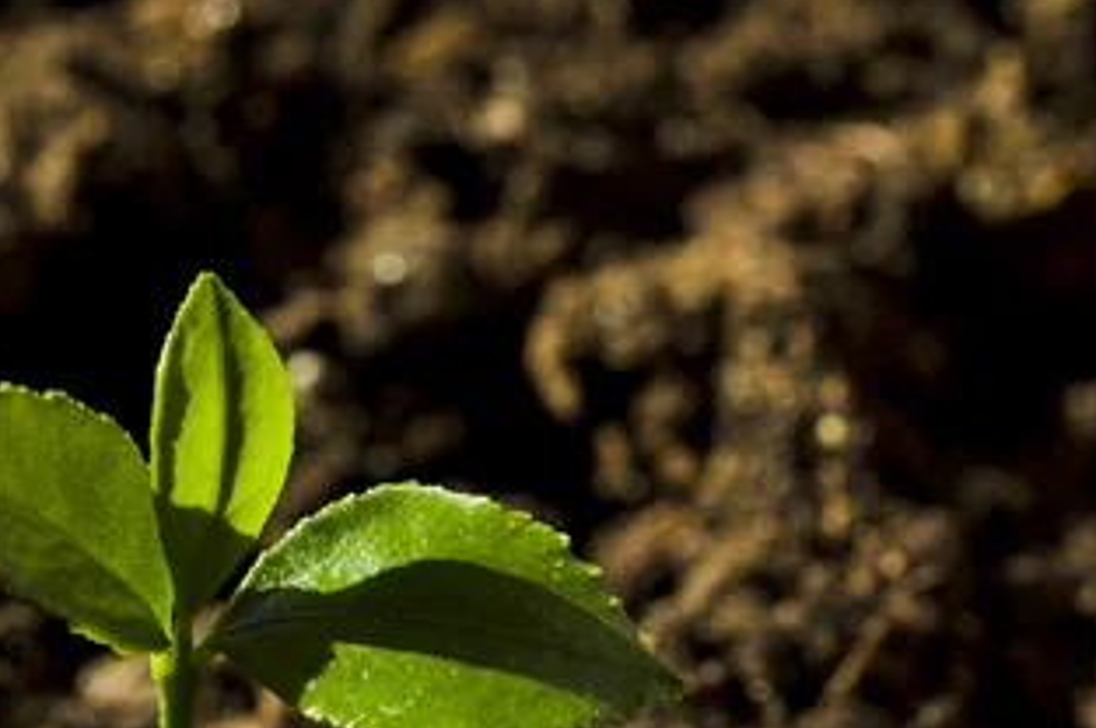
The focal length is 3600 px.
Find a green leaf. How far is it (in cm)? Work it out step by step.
Pixel: (439, 624)
Opposite edges: (236, 593), (677, 677)
Size in the image = √((677 - 236)² + (677 - 593)²) = 449 px
Physical size ≈ 2.5 cm
Depth = focal length × physical size / size in the image = 3600 × 2.5 / 449 = 20.0 cm
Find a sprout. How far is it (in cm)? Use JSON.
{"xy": [299, 610], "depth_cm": 20.4}
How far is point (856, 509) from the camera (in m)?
0.26
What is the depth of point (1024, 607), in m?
0.27
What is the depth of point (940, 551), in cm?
25.9
